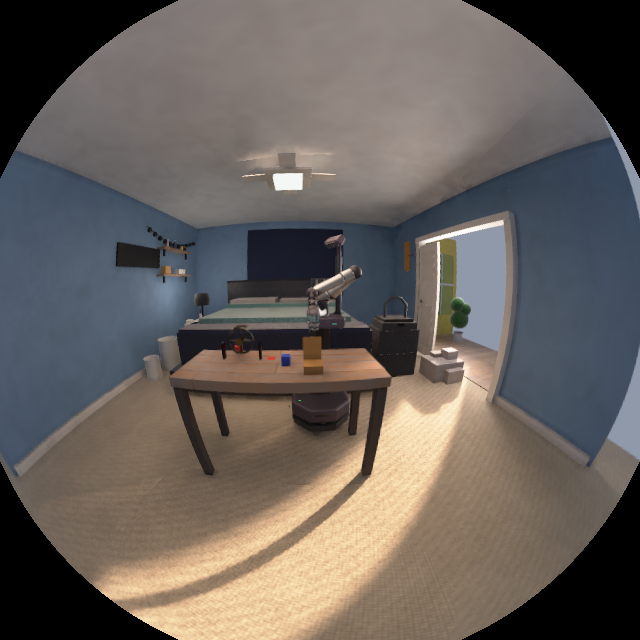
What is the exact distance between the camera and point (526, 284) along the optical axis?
1.384 metres

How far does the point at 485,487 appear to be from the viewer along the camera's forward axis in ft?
2.545

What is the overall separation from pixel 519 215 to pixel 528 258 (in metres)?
0.478

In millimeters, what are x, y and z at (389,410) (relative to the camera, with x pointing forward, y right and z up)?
(1938, 710, -924)

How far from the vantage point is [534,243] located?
1.196 m

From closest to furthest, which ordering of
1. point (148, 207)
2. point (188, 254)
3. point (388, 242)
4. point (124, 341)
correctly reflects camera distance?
point (124, 341) < point (148, 207) < point (188, 254) < point (388, 242)

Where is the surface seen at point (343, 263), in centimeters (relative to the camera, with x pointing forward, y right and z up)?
(460.5, 52.8, 127.0)

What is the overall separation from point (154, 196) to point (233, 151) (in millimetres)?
1615

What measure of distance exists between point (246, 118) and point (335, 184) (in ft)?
5.467

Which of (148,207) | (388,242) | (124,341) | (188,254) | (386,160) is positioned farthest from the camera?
(388,242)

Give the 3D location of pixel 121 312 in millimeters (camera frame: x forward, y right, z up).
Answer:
(1959, -2694, 102)

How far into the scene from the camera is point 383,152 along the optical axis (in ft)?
5.305

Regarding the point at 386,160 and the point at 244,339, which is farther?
the point at 386,160

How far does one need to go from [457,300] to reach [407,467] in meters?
4.048

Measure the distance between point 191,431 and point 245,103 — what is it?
2.269 meters

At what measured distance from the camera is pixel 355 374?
3.504ft

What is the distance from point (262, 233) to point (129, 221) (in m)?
2.853

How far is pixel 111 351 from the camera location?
172.9 centimetres

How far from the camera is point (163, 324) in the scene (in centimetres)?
304.3

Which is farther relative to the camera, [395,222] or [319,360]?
[395,222]

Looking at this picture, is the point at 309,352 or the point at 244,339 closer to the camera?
the point at 309,352

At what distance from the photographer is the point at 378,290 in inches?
188.56

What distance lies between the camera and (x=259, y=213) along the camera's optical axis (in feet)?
11.999
